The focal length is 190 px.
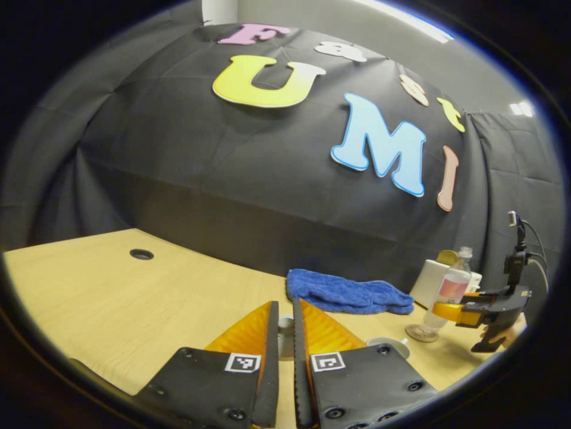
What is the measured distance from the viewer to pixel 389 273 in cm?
54.1

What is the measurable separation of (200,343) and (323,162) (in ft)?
1.733

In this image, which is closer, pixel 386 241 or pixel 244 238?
pixel 244 238

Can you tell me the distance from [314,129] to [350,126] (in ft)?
0.408

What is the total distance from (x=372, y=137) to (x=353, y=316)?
1.911ft

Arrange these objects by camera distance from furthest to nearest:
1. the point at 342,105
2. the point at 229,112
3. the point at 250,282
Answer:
the point at 342,105
the point at 229,112
the point at 250,282

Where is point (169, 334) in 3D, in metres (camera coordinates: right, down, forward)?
(-0.134, 0.156, 0.147)

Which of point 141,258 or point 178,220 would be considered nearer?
point 141,258

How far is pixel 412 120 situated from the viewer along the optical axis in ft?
1.806

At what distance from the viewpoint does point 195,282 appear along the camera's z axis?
0.314 meters

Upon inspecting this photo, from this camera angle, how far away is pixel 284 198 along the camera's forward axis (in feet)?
1.624

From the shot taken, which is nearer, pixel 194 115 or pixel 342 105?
pixel 194 115

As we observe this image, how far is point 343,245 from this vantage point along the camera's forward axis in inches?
20.40

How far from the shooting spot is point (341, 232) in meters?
0.516

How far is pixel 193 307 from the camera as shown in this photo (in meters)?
0.227

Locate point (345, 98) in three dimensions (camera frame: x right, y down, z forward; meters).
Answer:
(0.210, -0.457, 0.522)

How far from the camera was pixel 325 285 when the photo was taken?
1.461 ft

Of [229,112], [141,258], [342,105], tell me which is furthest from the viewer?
[342,105]

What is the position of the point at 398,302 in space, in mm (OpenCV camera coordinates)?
(297, 255, 381)

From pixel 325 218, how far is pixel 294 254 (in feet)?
0.455

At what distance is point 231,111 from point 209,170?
212 mm

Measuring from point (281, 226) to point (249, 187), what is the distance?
0.463 ft

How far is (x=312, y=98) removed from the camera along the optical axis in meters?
0.510
